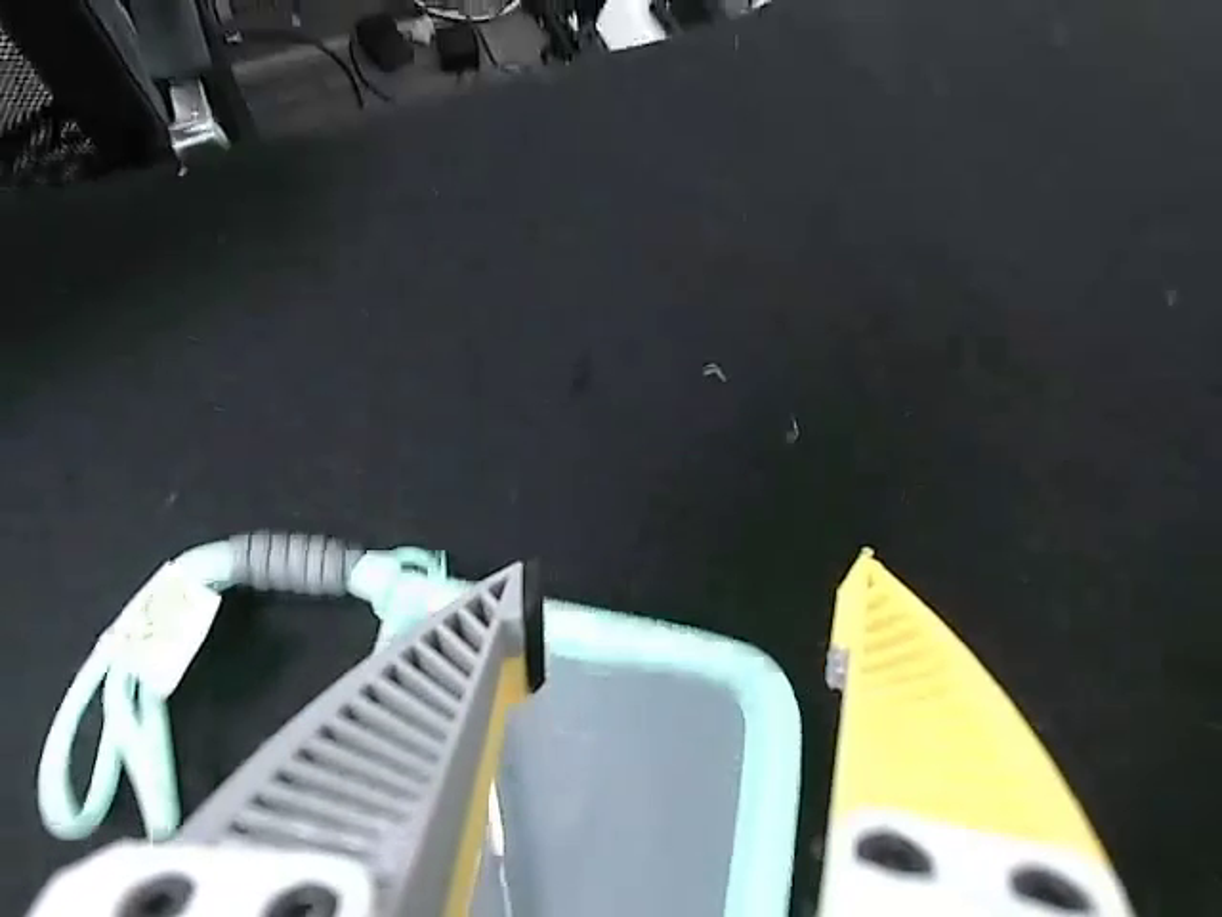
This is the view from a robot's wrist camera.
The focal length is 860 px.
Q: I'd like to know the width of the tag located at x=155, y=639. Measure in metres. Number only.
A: 0.026
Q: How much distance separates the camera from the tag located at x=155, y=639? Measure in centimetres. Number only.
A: 25.4
